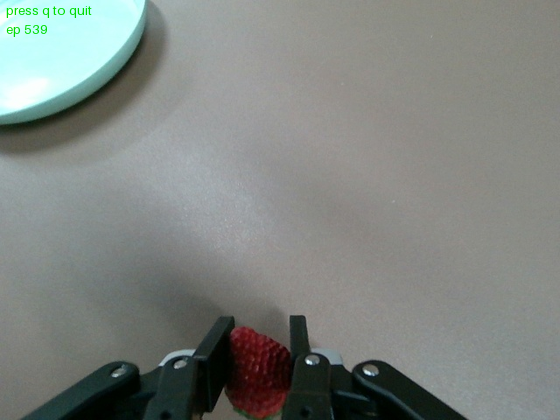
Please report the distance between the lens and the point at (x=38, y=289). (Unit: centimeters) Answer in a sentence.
That's 20.0 cm.

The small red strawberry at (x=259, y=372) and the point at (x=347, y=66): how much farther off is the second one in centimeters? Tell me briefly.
Roughly 12.5 cm farther from the camera.

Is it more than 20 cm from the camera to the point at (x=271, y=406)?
no

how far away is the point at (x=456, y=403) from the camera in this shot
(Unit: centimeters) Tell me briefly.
Looks like 15.5 cm.

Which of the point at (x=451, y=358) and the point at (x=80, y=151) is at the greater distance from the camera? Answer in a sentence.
I'd go with the point at (x=80, y=151).

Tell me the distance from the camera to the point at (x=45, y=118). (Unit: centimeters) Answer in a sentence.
The point at (x=45, y=118) sits about 25.9 cm away.

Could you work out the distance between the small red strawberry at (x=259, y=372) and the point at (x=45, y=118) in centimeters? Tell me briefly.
Best guess: 25.7 cm.

